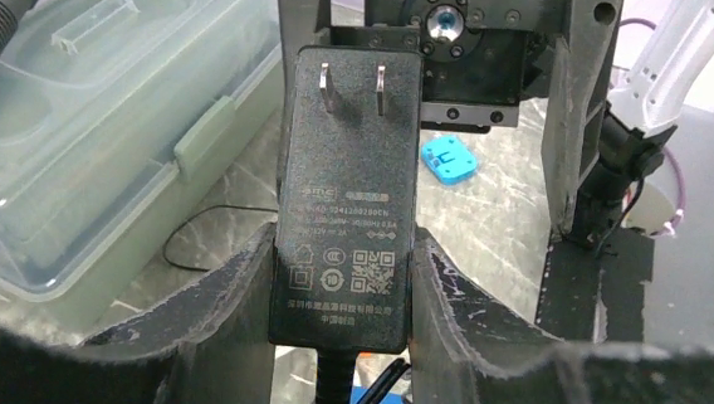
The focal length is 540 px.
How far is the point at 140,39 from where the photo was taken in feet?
1.624

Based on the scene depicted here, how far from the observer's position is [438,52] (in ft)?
0.793

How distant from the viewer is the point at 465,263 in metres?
0.628

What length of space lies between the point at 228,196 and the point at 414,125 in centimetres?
55.0

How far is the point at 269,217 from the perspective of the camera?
2.108 feet

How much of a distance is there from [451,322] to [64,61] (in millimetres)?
483

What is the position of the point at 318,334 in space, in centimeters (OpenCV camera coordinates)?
(-0.5, 1.9, 7.8)

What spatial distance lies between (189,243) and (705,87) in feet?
2.691

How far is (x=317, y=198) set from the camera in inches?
5.07

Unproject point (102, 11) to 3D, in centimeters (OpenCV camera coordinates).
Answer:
(-24.0, -17.9, 50.5)

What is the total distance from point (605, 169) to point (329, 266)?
0.604 meters

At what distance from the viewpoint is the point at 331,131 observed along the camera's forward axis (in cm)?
13.1

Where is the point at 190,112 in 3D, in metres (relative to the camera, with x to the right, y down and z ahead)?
(-0.169, -0.091, 0.550)

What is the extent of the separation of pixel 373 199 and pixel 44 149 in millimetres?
366

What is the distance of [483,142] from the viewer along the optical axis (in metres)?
0.748

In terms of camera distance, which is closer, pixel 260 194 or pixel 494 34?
pixel 494 34

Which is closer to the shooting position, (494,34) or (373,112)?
(373,112)

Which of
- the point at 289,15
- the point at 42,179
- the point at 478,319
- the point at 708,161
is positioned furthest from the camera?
the point at 708,161

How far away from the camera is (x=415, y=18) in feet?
0.776

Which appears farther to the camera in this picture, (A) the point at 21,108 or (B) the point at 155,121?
(B) the point at 155,121

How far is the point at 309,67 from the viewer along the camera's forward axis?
13.4 cm

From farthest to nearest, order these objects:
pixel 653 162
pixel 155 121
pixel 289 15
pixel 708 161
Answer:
pixel 708 161 > pixel 653 162 > pixel 155 121 > pixel 289 15

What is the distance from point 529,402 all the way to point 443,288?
7.3 cm
